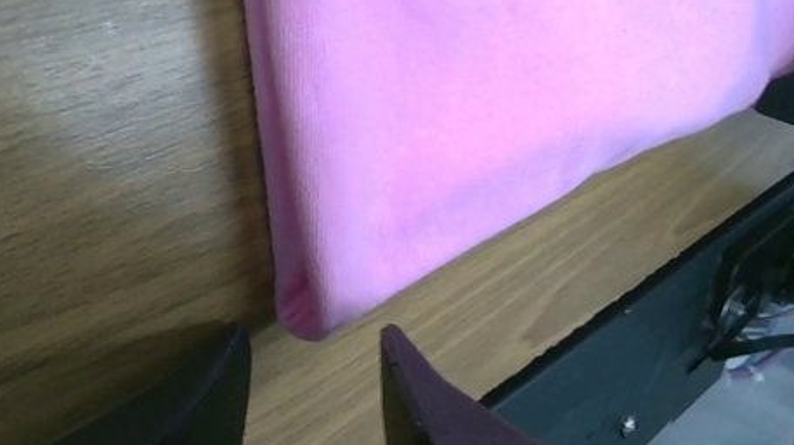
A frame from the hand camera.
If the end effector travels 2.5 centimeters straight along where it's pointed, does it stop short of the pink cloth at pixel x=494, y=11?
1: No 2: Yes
2

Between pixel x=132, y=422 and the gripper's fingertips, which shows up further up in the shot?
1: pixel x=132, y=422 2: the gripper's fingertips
2

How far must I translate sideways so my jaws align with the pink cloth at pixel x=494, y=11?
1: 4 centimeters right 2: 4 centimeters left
1

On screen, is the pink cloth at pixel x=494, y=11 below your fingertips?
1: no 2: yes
1

